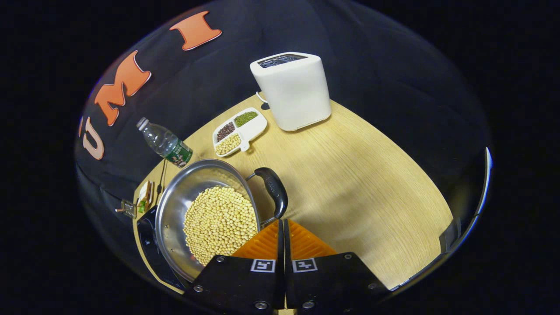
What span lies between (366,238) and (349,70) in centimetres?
70.3

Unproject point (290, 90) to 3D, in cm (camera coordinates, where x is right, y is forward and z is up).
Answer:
(1.5, 20.1, 12.8)

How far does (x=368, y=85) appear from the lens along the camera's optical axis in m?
0.46

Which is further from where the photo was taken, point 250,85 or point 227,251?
point 250,85

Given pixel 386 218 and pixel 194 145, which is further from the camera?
pixel 194 145

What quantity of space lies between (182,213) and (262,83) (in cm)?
33.7

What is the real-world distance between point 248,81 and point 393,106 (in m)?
0.65

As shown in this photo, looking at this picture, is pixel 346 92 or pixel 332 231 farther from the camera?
pixel 346 92

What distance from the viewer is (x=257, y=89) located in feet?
1.77

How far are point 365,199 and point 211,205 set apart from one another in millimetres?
261

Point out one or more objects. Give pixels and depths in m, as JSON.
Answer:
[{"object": "pot", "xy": [205, 214], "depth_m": 0.222}, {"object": "toaster", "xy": [293, 89], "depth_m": 0.200}, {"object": "bottle", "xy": [166, 144], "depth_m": 0.220}, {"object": "small divided dish", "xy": [238, 131], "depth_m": 0.331}, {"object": "wooden table", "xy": [350, 175], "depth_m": 0.195}]

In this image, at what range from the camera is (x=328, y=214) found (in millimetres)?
172

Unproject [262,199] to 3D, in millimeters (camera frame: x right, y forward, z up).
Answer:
(-30, 217, -71)

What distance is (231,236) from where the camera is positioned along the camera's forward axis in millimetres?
179

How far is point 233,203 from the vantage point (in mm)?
216

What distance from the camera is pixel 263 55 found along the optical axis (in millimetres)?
420

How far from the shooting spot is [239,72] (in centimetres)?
44.9

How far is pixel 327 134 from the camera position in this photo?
0.26m
